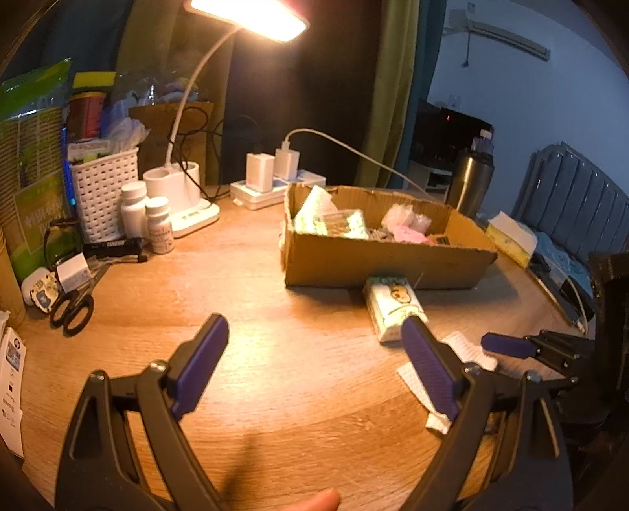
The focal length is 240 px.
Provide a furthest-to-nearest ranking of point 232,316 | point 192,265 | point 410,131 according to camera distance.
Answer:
point 410,131, point 192,265, point 232,316

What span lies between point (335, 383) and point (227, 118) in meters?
0.723

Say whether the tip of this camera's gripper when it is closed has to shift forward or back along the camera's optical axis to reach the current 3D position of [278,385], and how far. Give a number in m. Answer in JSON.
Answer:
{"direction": "forward", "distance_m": 0.020}

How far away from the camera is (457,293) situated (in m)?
0.265

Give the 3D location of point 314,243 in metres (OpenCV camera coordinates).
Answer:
(0.001, -0.009, 0.202)

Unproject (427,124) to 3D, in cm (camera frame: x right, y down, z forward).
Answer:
(79.9, -90.2, 137.2)

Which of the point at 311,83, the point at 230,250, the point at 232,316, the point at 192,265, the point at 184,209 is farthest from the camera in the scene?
the point at 311,83

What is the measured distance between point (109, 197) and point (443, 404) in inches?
13.79

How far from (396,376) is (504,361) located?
139mm

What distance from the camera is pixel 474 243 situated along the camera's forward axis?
28.3 centimetres

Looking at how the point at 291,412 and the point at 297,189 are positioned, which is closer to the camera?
the point at 291,412

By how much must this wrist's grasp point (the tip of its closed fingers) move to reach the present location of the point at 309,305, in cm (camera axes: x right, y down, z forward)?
(-0.3, 1.4, 9.2)

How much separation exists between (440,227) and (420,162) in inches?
38.79

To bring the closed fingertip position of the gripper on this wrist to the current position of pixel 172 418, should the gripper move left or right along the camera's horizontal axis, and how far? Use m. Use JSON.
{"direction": "left", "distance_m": 0.041}

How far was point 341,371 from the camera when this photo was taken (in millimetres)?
169

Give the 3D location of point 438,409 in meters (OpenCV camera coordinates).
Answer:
(0.045, 0.057, 0.065)

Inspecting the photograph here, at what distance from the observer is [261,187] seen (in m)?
0.361

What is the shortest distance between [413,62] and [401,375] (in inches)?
45.77

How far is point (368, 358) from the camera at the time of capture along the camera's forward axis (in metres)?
0.181

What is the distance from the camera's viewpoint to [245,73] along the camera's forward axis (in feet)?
1.823

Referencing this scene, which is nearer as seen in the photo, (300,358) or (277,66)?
(300,358)

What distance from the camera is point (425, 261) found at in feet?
0.739

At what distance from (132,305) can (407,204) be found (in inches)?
14.24

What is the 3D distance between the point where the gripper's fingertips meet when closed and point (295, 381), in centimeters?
6.4

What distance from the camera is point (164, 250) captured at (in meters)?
0.243

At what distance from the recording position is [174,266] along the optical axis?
0.762 feet
